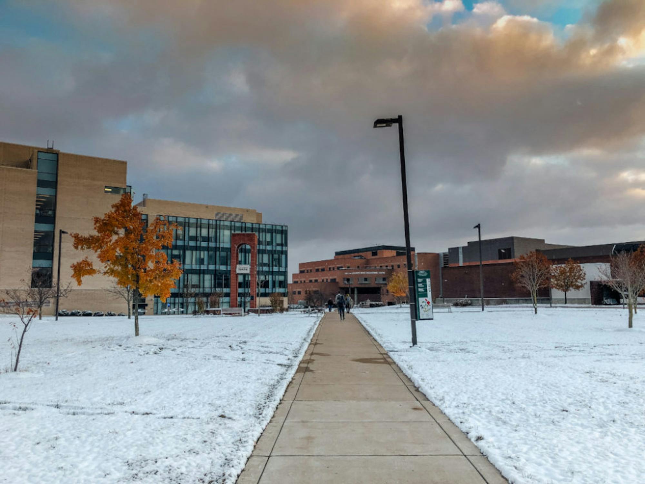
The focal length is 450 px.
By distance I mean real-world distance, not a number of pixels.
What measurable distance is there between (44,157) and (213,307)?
105 ft

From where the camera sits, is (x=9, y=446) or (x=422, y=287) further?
(x=422, y=287)

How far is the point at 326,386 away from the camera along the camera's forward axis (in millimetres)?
9289

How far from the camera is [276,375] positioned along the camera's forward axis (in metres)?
10.6

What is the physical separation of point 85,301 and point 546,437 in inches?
2422

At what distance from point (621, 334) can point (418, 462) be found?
64.0 ft

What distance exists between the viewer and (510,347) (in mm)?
15844

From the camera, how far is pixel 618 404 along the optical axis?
25.1ft

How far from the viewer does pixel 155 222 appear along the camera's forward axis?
20141 mm

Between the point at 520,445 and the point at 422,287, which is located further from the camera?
the point at 422,287

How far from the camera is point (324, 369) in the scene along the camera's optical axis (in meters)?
11.5

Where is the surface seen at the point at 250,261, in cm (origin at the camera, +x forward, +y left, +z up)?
(5188, 821, -220)

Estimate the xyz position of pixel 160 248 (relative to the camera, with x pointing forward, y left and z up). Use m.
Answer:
(19.89, 7.12, -0.28)

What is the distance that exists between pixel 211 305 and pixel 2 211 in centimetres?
2952

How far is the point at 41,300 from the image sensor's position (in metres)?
25.0

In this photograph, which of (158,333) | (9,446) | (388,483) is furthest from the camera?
(158,333)

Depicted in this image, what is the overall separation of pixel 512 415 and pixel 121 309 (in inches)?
2426

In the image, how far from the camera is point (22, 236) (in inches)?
2201

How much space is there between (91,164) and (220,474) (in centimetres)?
6489

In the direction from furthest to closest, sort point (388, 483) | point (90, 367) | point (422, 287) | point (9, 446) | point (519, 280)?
point (519, 280)
point (422, 287)
point (90, 367)
point (9, 446)
point (388, 483)

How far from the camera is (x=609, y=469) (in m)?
4.84

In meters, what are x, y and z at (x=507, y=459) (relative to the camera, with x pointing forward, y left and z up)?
(5.12, -2.09, -2.46)

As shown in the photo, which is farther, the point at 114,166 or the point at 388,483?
the point at 114,166
